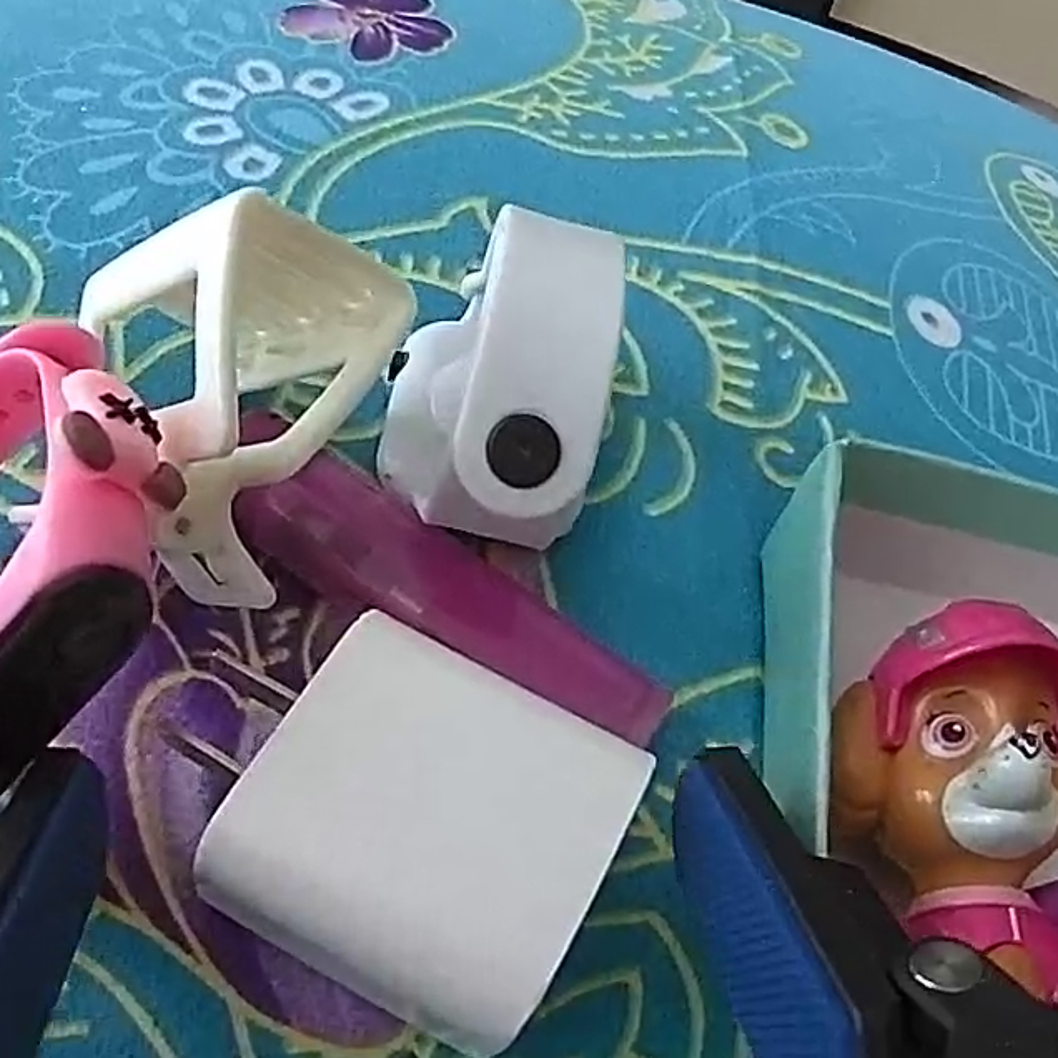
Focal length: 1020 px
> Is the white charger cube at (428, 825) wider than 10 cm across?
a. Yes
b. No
b.
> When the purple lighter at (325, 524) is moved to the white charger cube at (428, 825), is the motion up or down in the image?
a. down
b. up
a.
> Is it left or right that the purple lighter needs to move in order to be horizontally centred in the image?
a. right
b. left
a.
